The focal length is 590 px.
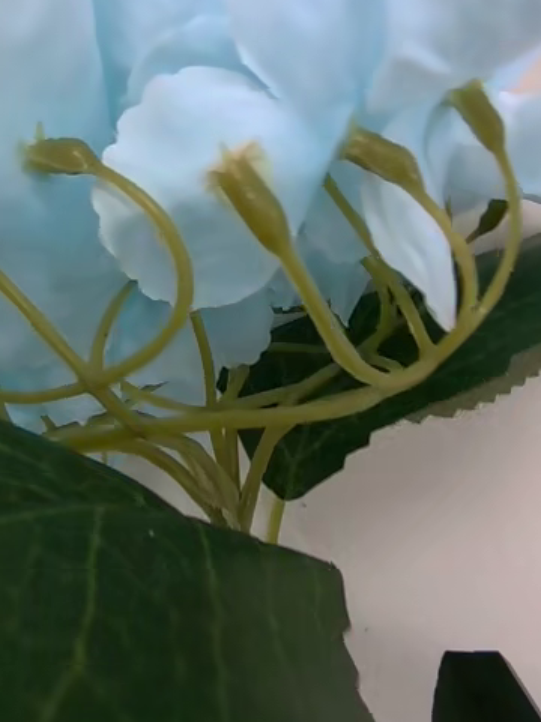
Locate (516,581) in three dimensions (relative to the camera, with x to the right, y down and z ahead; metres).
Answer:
(0.060, 0.054, 0.147)

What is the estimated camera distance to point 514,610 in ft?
0.483

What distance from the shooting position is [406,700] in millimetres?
146

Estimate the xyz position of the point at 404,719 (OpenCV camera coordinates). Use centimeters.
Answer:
(3.4, 9.0, 14.6)

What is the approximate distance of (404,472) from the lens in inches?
5.70

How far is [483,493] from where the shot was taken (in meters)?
0.146

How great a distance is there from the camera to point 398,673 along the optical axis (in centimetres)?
14.6

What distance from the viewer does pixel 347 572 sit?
0.145m

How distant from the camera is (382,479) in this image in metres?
0.145

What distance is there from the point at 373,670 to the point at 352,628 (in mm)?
12

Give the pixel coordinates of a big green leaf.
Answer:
(83, 662)

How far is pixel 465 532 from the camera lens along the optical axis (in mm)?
146
